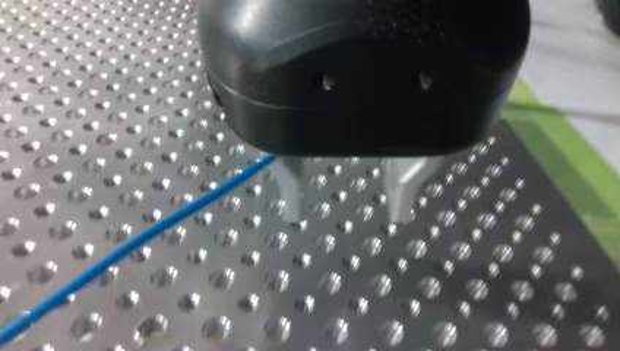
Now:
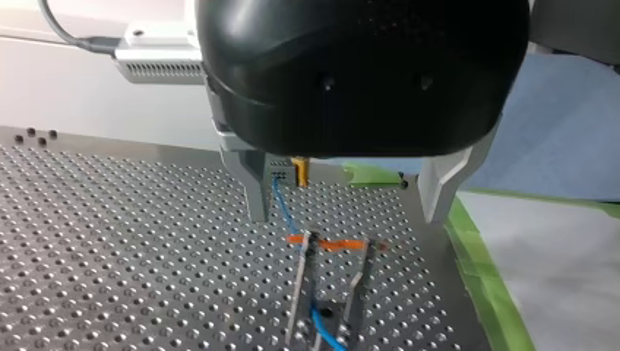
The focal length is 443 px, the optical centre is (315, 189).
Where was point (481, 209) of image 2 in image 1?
out of view
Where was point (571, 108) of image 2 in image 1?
out of view
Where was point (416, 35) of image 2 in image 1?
on the gripper
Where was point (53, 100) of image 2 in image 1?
out of view
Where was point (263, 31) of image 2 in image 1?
moved
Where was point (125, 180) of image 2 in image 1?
out of view
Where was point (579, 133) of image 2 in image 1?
out of view
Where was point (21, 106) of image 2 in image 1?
out of view
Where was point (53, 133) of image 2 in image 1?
out of view
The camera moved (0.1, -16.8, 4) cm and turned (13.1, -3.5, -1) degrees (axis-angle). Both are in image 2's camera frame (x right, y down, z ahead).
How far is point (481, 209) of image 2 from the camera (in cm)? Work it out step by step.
Match in image 1: out of view, so can't triangulate
Depth ≈ 61.2 cm
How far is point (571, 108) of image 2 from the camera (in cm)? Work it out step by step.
Match in image 1: out of view, so can't triangulate
Depth ≈ 87.8 cm
